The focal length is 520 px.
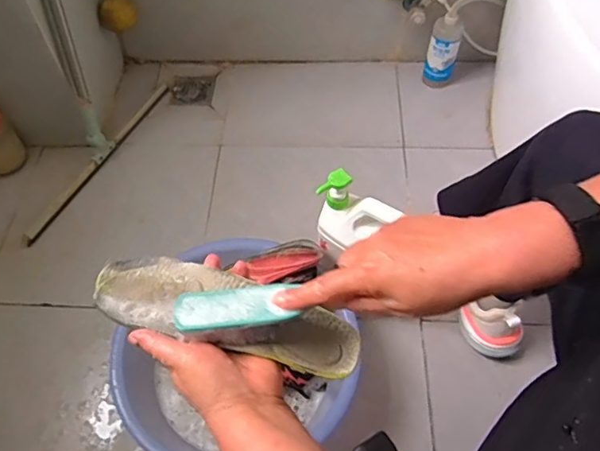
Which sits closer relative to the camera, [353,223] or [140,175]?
[353,223]

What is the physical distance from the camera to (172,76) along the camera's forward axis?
1268 mm

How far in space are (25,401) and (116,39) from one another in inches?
31.40

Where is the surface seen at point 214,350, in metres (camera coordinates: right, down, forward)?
(-0.068, 0.097, 0.406)

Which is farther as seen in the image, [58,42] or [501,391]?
[58,42]

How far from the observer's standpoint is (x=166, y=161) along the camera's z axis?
1.113 m

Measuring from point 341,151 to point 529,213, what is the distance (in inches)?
30.36

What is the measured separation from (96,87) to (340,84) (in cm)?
53.1

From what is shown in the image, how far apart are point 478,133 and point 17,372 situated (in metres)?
1.026

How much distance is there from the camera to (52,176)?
108.2cm

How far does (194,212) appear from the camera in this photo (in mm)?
1050

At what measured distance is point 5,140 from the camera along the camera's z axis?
1051 millimetres

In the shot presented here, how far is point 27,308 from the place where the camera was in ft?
3.050

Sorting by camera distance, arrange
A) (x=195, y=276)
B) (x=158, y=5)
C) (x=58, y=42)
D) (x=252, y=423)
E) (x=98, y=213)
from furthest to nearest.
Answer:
(x=158, y=5) > (x=98, y=213) > (x=58, y=42) > (x=195, y=276) > (x=252, y=423)

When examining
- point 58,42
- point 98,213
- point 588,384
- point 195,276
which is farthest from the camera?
point 98,213

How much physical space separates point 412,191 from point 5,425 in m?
0.847

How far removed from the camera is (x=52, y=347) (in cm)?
90.2

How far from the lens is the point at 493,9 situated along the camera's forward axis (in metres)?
1.134

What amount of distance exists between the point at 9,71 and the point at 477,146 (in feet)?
3.120

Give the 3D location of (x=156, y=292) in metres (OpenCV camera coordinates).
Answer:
(-0.131, 0.060, 0.465)

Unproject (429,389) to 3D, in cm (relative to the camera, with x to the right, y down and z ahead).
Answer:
(20.0, 25.6, 83.4)

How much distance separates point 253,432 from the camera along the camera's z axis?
367 millimetres

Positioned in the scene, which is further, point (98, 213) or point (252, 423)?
point (98, 213)
